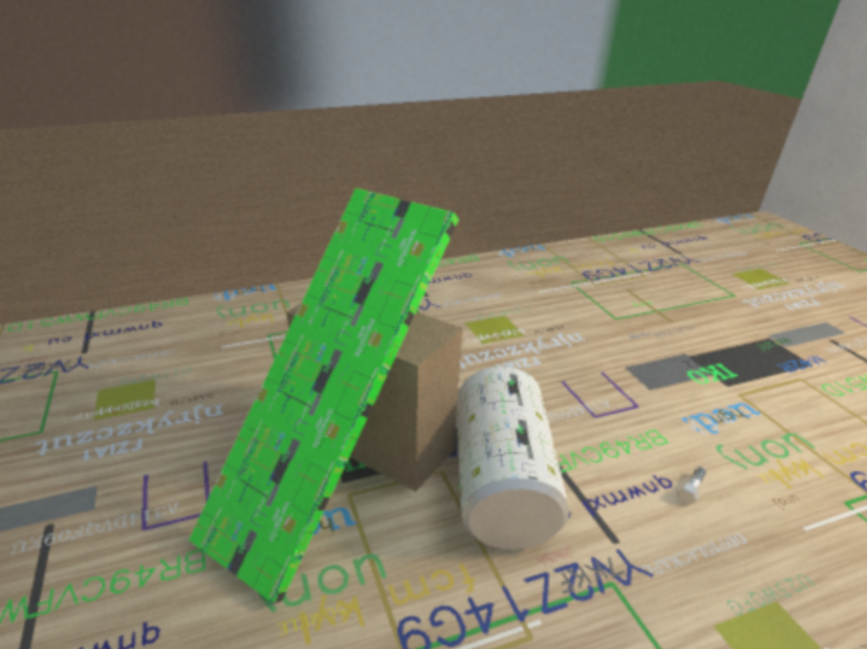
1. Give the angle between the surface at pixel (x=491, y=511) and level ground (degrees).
90
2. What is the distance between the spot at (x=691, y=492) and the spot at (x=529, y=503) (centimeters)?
13.8
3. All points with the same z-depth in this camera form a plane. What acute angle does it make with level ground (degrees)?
59
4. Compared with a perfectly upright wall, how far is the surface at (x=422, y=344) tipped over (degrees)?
90
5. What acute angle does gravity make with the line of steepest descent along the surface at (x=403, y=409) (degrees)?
0
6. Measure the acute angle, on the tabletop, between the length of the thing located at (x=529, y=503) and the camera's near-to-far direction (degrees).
1
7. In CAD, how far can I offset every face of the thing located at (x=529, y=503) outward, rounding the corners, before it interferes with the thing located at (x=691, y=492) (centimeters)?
9.4
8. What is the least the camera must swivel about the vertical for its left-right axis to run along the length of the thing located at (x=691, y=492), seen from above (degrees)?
52
